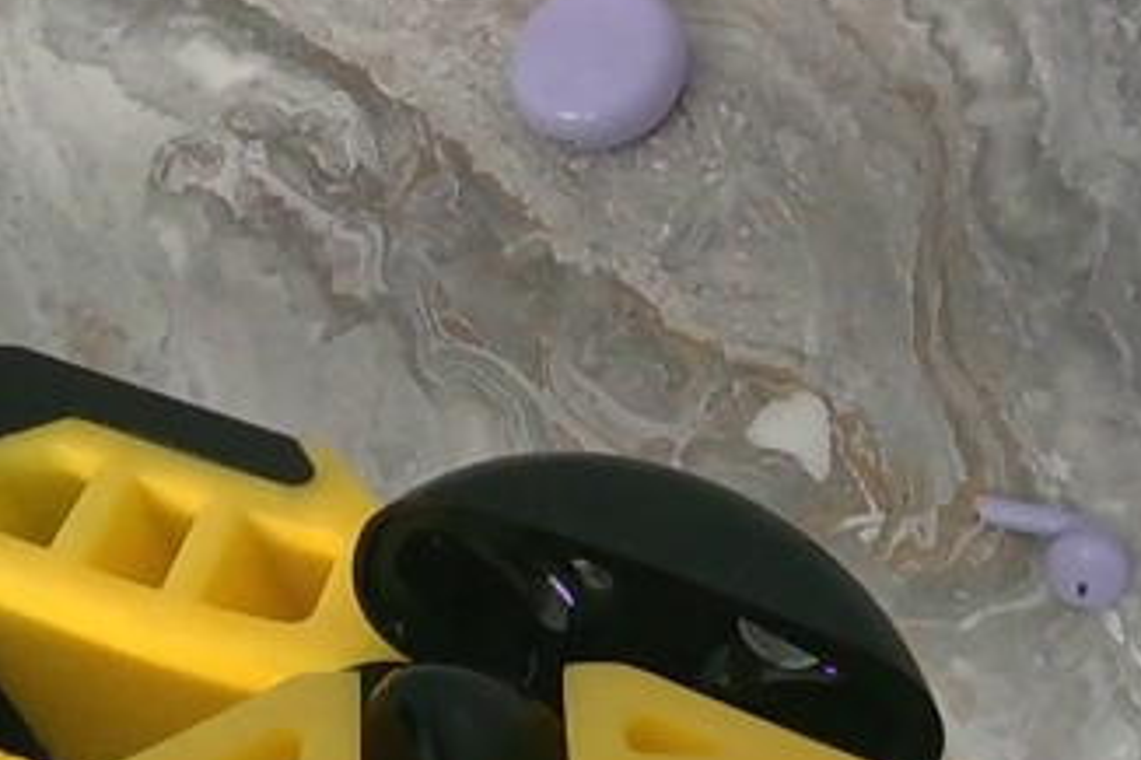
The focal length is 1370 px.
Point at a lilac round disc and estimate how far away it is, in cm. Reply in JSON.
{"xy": [596, 75], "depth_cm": 36.6}
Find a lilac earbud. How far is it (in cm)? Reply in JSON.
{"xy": [1086, 558], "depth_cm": 27.7}
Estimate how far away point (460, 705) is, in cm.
8.4
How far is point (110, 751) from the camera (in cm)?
13.6
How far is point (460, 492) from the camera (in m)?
0.108
